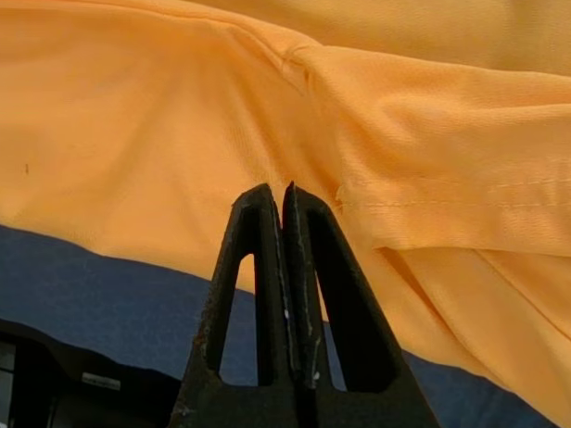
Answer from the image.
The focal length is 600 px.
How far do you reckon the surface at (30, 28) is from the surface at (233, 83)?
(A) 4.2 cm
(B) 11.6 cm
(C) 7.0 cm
C

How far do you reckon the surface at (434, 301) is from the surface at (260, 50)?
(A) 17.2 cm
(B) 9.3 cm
B

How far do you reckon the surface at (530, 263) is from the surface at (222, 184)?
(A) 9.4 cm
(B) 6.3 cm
A

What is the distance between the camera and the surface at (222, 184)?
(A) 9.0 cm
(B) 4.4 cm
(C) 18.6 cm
C

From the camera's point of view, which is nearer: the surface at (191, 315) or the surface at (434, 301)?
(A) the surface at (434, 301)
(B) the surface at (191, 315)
A

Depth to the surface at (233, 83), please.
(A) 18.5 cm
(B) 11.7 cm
A

